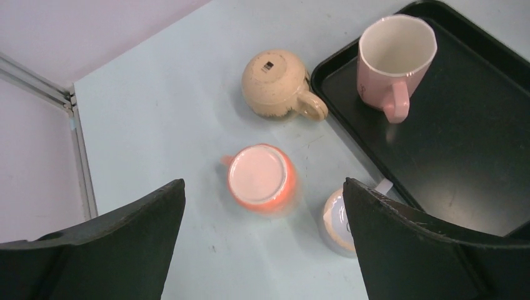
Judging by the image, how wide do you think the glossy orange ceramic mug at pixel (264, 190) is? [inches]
3.2 inches
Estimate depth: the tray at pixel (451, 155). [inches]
14.0 inches
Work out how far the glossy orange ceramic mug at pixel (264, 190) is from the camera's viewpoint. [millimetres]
310 millimetres
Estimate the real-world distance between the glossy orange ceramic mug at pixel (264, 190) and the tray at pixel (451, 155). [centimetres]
25.6 centimetres
